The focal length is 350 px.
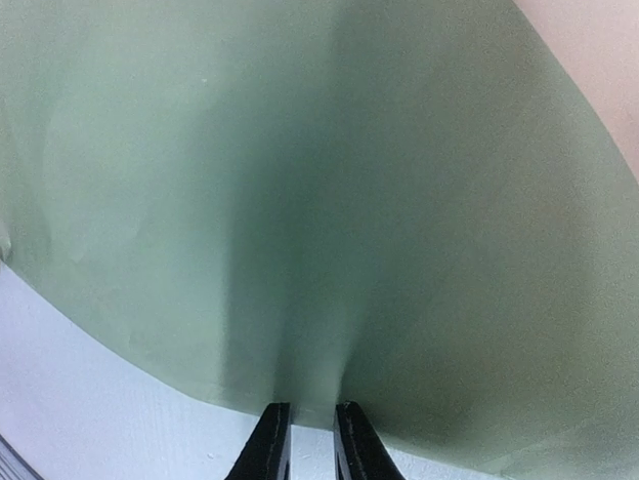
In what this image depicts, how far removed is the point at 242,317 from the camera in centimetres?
9.9

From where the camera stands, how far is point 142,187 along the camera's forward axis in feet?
0.34

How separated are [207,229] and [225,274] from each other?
0.01 metres

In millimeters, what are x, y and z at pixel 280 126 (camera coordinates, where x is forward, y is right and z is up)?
(88, -10, 29)

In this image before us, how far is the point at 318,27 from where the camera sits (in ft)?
0.27

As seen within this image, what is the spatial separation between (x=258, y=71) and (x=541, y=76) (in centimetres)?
7.4

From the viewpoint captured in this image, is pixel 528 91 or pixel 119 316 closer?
pixel 528 91

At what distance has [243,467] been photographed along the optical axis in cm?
6.2

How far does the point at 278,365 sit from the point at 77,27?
0.16m

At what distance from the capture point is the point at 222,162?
0.10m

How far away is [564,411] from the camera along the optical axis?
0.252 ft

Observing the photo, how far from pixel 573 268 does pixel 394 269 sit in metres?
0.05

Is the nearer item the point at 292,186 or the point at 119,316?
the point at 292,186

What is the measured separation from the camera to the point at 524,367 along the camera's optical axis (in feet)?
0.26

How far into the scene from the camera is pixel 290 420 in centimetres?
9.7

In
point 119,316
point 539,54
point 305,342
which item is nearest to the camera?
point 539,54

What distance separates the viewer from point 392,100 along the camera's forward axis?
0.08 m

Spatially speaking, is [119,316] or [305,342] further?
[119,316]

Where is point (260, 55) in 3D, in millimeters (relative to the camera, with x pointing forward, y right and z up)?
(87, -16, 51)

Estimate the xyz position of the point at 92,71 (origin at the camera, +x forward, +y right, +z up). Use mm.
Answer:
(107, -88, 66)

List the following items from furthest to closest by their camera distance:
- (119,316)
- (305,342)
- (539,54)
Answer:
(119,316) → (305,342) → (539,54)

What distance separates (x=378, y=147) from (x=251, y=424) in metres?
0.10

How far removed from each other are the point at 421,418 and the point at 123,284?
108mm
